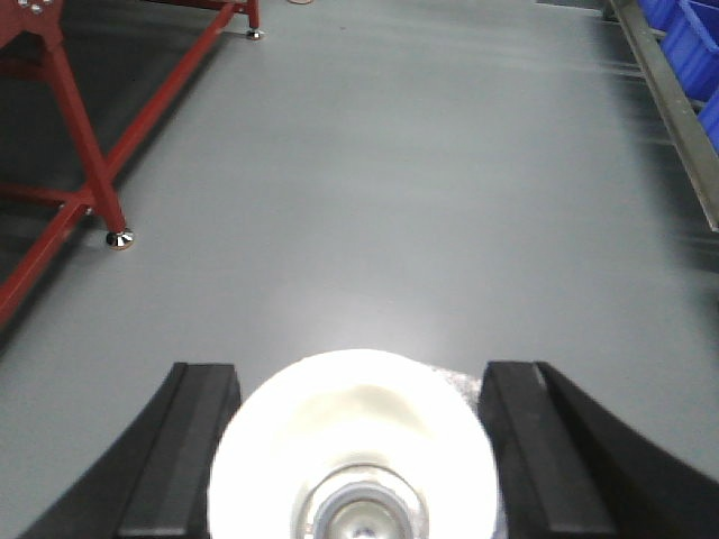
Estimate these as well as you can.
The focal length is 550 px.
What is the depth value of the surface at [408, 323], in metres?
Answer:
1.483 metres
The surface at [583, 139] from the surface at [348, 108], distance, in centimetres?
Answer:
88.2 centimetres
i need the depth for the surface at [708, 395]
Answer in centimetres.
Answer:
138.8 centimetres
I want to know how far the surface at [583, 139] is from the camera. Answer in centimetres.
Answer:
207.6 centimetres
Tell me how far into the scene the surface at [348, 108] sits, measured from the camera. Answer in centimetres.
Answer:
212.9 centimetres
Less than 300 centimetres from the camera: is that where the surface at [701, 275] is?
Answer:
Yes
